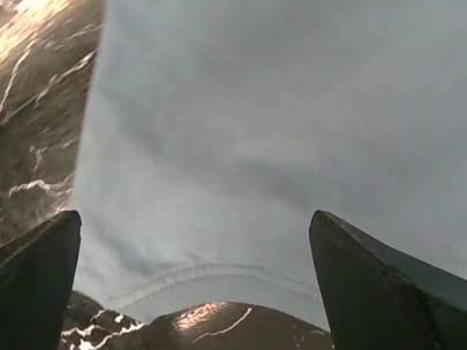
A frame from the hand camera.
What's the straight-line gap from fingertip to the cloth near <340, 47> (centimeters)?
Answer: 14.5 centimeters
